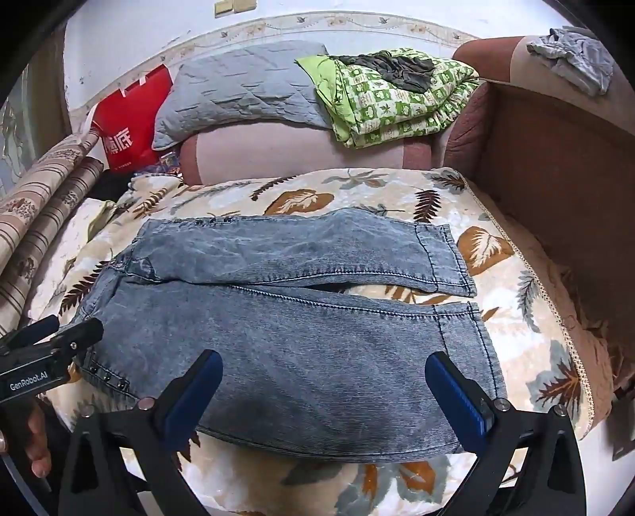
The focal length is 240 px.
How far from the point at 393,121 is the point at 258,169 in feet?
1.311

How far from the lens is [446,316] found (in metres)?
0.256

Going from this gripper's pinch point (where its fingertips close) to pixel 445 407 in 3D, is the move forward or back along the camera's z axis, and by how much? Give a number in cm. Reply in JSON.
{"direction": "back", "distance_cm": 4.5}

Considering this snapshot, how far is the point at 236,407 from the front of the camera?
198 millimetres

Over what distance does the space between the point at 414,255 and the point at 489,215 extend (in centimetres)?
29.8

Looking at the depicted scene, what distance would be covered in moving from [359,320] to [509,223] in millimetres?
442

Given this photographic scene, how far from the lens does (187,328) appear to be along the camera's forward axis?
264mm

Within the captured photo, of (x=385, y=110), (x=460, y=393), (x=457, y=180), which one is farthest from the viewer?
(x=457, y=180)

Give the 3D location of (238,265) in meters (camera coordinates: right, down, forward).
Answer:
(-0.113, -0.018, 0.320)

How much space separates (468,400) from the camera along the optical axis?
69 mm

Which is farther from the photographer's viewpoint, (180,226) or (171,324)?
(180,226)

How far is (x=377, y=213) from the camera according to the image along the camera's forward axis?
43.6 cm

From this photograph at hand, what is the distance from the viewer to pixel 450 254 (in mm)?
338

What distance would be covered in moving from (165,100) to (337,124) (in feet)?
1.958

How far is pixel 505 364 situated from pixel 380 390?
0.154 m

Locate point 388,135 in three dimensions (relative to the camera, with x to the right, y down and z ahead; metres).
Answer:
(0.175, -0.376, 0.539)

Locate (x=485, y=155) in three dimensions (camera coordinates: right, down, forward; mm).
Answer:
(498, -374, 544)

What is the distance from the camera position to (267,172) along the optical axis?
0.651m

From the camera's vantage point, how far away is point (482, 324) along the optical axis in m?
0.241

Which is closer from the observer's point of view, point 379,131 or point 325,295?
point 325,295

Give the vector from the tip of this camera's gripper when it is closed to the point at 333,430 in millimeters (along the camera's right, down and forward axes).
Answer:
(10, 95, 55)

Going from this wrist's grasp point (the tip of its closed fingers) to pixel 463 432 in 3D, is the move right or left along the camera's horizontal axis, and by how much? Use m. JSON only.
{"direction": "right", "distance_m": 0.052}

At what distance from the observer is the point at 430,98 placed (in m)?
0.455

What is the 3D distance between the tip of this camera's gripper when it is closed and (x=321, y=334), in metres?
0.130

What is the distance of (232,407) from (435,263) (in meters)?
0.310

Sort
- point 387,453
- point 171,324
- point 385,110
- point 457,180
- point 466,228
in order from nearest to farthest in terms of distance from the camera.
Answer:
point 387,453 → point 171,324 → point 466,228 → point 385,110 → point 457,180
